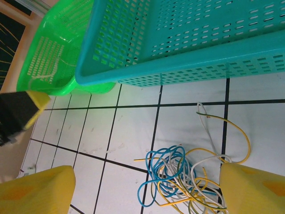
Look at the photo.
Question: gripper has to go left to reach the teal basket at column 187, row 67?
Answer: no

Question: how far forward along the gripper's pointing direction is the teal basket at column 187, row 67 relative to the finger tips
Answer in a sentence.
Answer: Along the gripper's pointing direction, the teal basket at column 187, row 67 lies ahead of the fingertips by 6.7 centimetres.

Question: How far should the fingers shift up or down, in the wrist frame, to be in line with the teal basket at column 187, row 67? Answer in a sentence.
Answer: The end-effector-frame vertical offset from the gripper line to the teal basket at column 187, row 67 comes out to 4.1 centimetres up.

